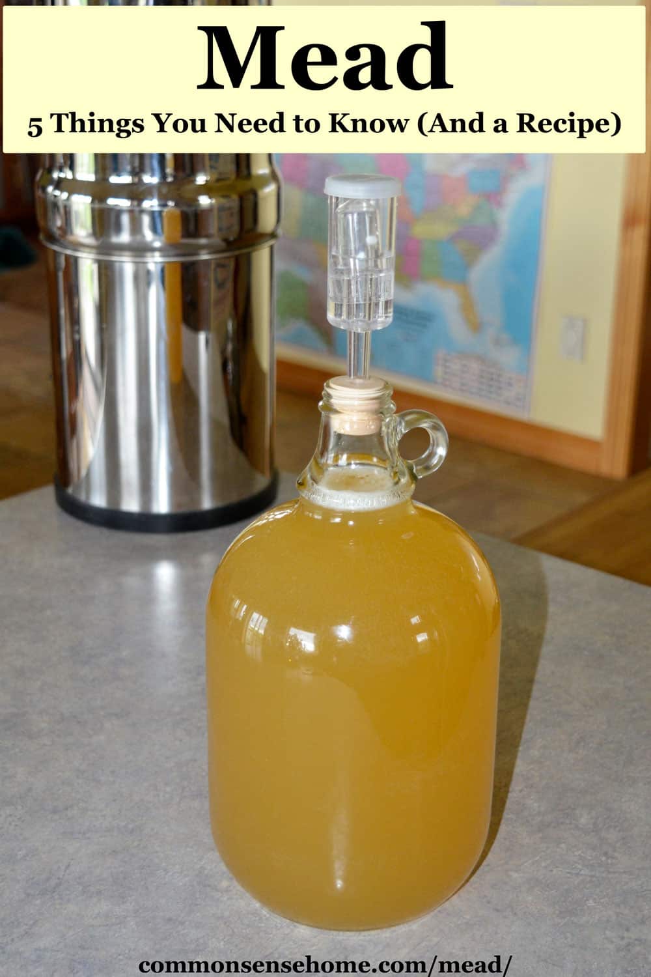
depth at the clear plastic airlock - 950 mm
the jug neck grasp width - 44 mm
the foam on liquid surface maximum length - 56 mm
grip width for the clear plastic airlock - 33 mm
